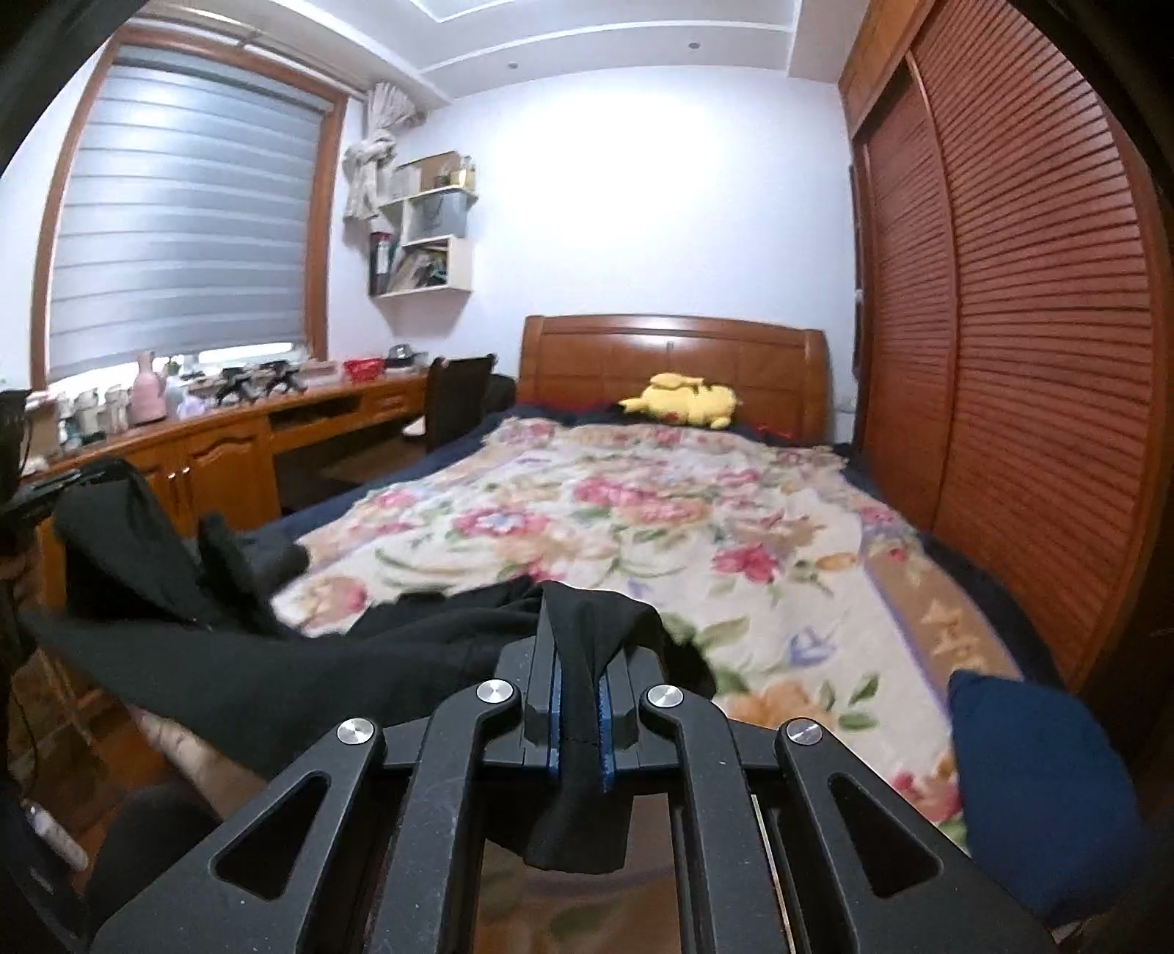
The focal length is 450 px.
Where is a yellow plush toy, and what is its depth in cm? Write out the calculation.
Location: (674, 398)
Endpoints: (642, 393), (733, 408)
Size in pixels = sqrt((733 - 642)^2 + (408 - 393)^2) = 92 px
Actual size: about 39.0 cm
Distance from the camera = focal length * actual size / size in pixels = 450 * 39.0 / 92 = 190.8 cm
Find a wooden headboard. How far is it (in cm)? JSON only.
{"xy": [577, 359], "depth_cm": 214.3}
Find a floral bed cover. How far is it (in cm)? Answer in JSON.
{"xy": [813, 601], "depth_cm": 65.5}
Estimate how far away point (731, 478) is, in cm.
135.4
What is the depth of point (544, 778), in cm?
6.5
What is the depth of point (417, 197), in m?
1.991
